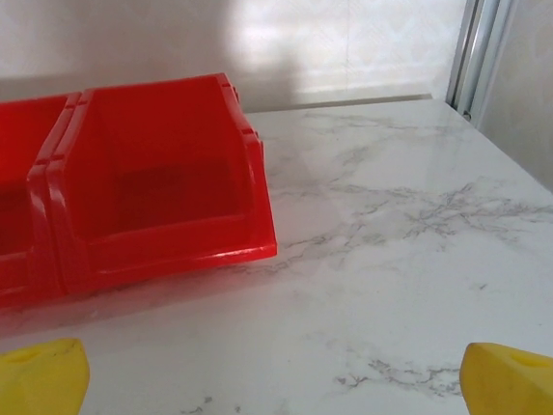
* **range the point at (241, 23) to the corner post at (480, 38) (cm):** 27.6
* **sensor-to-point at (182, 9) distance (cm):** 41.2
* **camera proximity the point at (284, 341) vs the corner post at (480, 38):** point at (284, 341)
